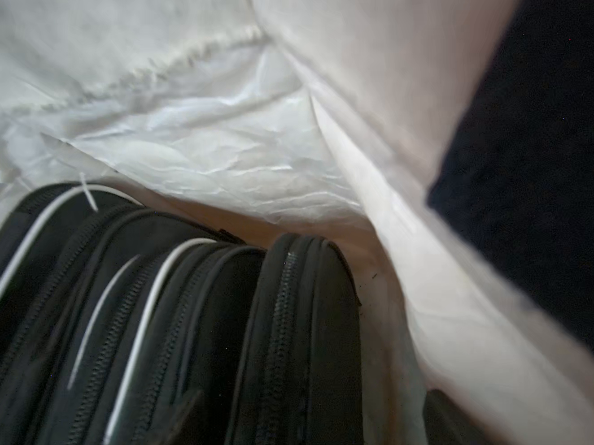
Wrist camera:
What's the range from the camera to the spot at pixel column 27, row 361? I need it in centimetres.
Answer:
11.5 cm
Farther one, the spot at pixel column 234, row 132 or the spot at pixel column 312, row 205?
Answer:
the spot at pixel column 312, row 205
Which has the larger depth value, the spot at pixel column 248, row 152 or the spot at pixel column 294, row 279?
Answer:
the spot at pixel column 248, row 152
